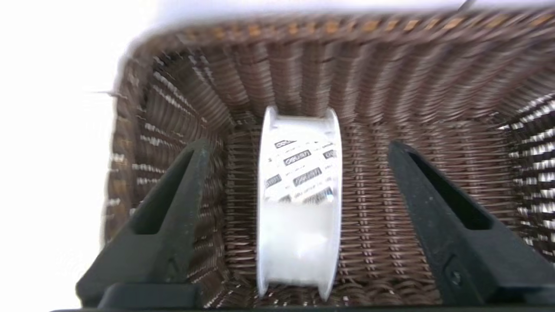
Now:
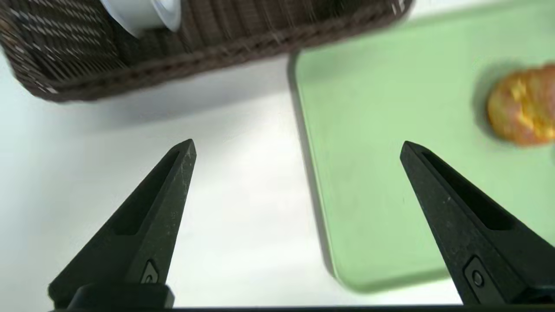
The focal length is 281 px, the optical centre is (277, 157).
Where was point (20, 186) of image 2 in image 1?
out of view
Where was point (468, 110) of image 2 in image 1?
out of view
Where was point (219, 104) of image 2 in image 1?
out of view
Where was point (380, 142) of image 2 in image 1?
out of view
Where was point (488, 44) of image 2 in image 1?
out of view
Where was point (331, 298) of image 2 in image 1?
out of view
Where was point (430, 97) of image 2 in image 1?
out of view
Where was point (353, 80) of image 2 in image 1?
out of view
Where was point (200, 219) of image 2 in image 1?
out of view
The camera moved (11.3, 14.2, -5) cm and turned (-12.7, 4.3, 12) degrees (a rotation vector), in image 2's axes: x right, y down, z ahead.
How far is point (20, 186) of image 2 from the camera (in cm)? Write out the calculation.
Same point in image 1: out of view, so can't triangulate
Depth ≈ 30.4 cm
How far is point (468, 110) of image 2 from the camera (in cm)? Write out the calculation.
Same point in image 1: out of view, so can't triangulate
Depth ≈ 29.2 cm
